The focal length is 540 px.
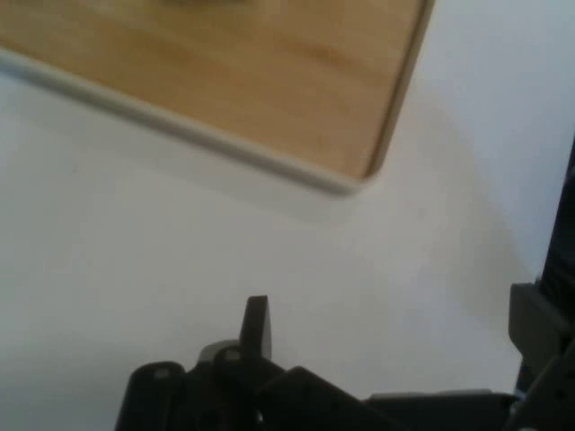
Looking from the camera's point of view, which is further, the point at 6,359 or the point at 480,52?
the point at 480,52

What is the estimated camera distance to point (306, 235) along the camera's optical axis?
1.248ft

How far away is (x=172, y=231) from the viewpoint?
0.37 m

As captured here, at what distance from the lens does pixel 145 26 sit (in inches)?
15.15

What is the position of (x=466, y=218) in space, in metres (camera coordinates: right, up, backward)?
(0.130, -0.003, -0.396)

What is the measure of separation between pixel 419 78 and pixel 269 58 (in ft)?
0.37

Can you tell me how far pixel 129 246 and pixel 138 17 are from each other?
161 millimetres

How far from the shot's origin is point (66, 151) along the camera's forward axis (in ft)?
1.21

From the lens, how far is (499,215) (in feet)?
1.31

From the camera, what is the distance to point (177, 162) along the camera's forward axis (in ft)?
1.24

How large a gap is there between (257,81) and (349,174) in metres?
0.09

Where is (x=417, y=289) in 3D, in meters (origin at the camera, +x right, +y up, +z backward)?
(0.091, -0.053, -0.385)

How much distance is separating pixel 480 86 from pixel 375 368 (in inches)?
8.74

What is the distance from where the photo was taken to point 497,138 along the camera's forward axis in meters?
0.41

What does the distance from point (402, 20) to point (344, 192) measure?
0.14 meters

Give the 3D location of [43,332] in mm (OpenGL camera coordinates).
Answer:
(-156, -75, -350)

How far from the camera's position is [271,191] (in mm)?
382

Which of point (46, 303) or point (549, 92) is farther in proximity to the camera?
point (549, 92)

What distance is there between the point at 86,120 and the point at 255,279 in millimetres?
158

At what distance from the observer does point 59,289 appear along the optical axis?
0.35m
